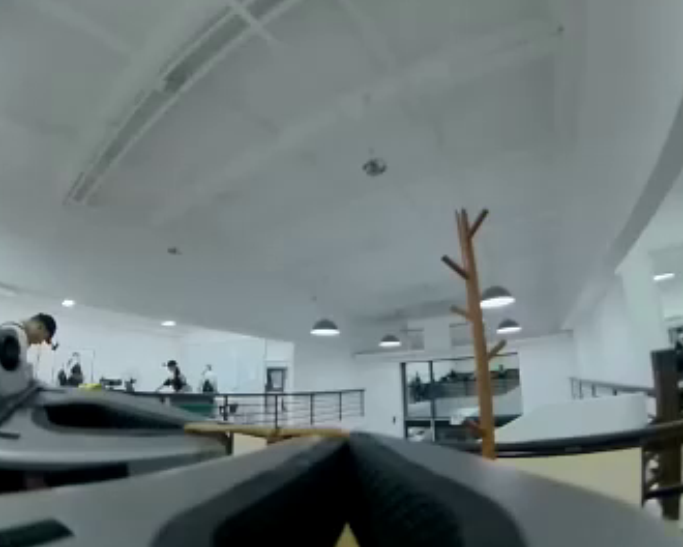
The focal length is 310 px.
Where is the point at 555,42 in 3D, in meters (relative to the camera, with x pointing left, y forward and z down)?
(-1.708, 1.853, -1.866)

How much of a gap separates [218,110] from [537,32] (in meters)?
2.829

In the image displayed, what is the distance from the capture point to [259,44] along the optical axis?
6.763 ft

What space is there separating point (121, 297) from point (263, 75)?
3726mm

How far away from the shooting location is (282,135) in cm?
299.4

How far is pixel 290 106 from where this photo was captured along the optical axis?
2.667 m

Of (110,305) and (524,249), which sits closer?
(110,305)

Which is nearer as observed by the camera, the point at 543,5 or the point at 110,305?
the point at 543,5

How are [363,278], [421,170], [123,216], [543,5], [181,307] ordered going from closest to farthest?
1. [543,5]
2. [421,170]
3. [123,216]
4. [181,307]
5. [363,278]

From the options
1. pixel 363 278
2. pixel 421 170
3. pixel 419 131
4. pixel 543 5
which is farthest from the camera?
pixel 363 278

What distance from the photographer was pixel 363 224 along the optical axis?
14.549 feet

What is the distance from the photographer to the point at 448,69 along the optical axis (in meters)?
2.269

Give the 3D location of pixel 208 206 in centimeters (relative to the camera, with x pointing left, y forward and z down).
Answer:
(182.1, 403.1, -91.4)

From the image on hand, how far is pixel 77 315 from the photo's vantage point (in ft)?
15.502

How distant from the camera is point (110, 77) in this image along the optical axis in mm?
1987

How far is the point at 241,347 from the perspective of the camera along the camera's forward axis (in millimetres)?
6415

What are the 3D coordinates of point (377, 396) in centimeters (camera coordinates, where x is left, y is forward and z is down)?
(-87.6, 731.5, 302.5)

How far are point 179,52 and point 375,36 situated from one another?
4.797ft

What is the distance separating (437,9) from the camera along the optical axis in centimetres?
179.5

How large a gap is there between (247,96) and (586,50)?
2.706m

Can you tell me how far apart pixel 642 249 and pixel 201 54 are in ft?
14.621

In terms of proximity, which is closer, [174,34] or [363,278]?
[174,34]

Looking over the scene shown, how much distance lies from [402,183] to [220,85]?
7.400ft
